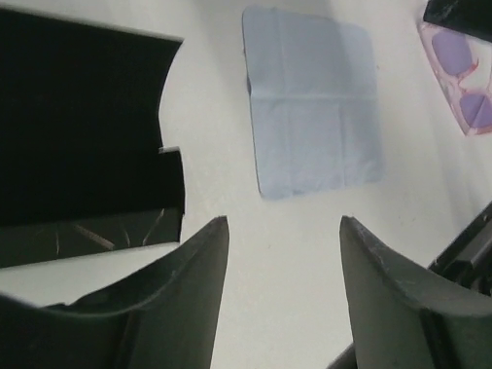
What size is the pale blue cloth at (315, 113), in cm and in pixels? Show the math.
Real size ≈ 13.4 cm
Edges: (306, 16), (323, 189)
Apparent size = sqrt((323 - 306)^2 + (189 - 16)^2) = 174 px
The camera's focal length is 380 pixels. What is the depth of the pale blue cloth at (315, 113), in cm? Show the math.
Depth = focal length * real size / apparent size = 380 * 13.4 / 174 = 29.3 cm
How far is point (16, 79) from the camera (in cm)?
15.9
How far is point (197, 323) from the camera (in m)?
0.096
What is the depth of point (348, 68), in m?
0.321
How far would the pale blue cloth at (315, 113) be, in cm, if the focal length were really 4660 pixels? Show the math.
Depth = focal length * real size / apparent size = 4660 * 13.4 / 174 = 358.9 cm
